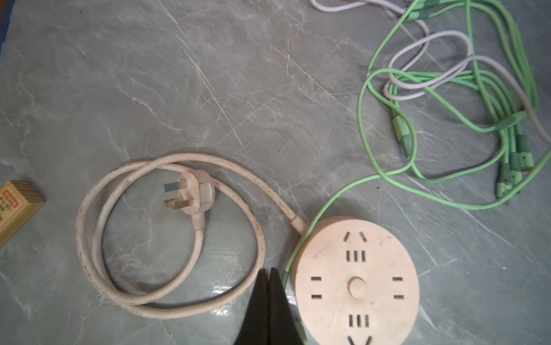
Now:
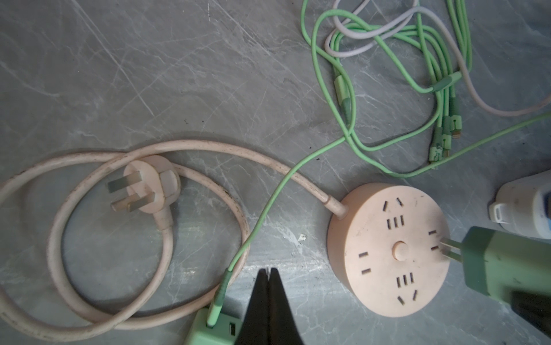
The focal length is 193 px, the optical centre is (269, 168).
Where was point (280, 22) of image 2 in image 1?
[344, 73]
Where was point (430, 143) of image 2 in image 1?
[496, 179]
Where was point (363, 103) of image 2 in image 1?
[421, 139]
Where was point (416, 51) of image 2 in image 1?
[473, 92]
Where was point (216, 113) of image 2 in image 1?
[290, 145]
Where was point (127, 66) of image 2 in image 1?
[227, 109]
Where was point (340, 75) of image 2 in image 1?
[398, 115]
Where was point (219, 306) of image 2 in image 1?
hidden
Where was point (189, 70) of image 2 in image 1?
[271, 111]
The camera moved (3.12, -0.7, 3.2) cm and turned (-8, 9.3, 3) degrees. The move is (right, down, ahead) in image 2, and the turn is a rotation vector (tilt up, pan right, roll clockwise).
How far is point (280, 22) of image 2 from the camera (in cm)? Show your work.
Same point in image 1: (344, 73)
Lens distortion: small, but non-square pixels can throw off triangulation
Depth by eye ≈ 17.0 cm
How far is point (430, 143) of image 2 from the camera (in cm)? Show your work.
Same point in image 1: (496, 179)
Lens distortion: small
With the camera's turn undone = (496, 179) rotated by (8, -9.3, -3) degrees = (433, 143)
Shift in x = 433 - 430 = 3 px, too small to triangulate
Depth by eye ≈ 19.6 cm
